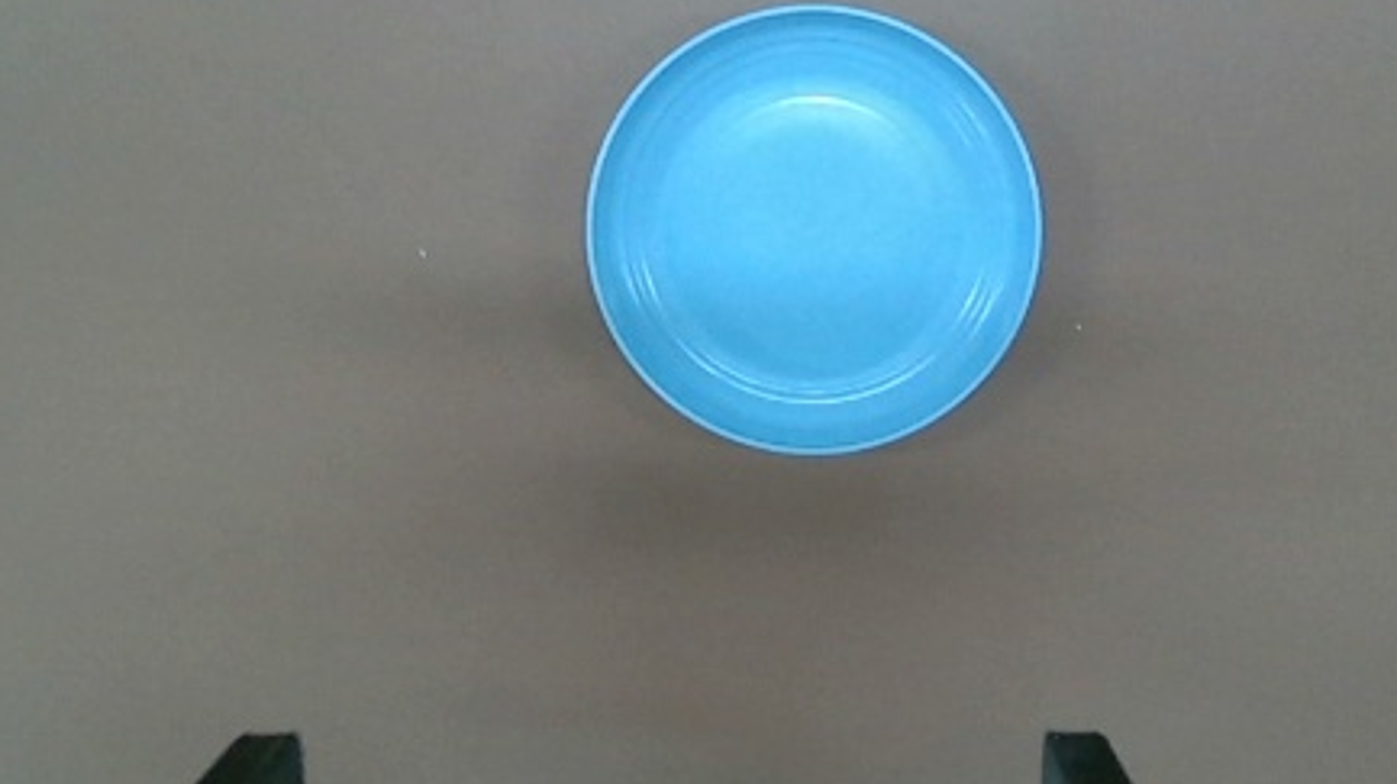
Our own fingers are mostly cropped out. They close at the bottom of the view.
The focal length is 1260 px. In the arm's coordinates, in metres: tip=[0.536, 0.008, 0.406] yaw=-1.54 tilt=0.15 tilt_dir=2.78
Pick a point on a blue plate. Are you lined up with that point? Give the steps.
Blue plate: at (811, 230)
Going straight down, the gripper lands at: (783, 222)
Offset right in the picture ~ 0.013 m
Offset up in the picture ~ -0.003 m
Picture right, in the arm's axes = (cos(yaw), sin(yaw)) = (cos(-1.54), sin(-1.54)) = (0.031, -1.000)
Picture up, in the arm's axes = (-sin(yaw), cos(yaw)) = (1.000, 0.031)
Move = offset right * picture right + offset up * picture up = 0.013 * (0.031, -1.000) + (-0.003) * (1.000, 0.031) = (-0.003, -0.013) m
Goal = tip + move = (0.536, 0.008) + (-0.003, -0.013) = (0.533, -0.005) m
Distance to move = sqrt((-0.003)**2 + (-0.013)**2) = 0.013 m
Lined up (within 0.02 m)? 0.013 < 0.02, so yes
